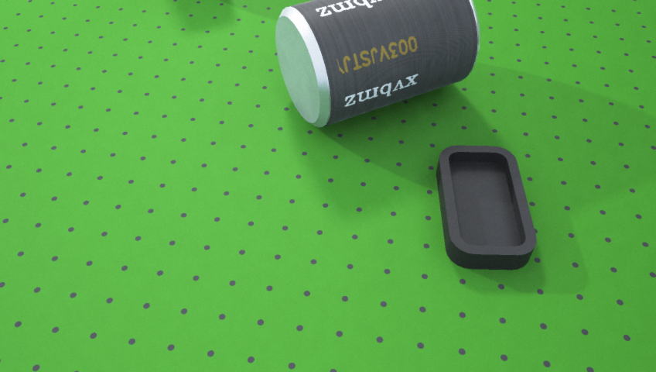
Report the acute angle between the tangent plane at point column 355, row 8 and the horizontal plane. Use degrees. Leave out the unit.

9

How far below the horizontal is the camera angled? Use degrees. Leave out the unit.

49

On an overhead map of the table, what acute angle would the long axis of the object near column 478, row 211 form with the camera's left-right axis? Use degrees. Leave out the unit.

88

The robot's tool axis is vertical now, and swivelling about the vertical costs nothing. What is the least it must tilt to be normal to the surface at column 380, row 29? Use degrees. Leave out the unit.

38

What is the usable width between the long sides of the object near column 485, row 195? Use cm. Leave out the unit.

3.4

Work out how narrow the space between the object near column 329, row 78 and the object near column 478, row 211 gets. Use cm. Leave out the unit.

4.3

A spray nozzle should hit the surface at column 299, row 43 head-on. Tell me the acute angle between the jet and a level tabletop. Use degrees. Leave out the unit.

0

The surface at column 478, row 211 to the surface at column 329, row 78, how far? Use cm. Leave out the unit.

11.0

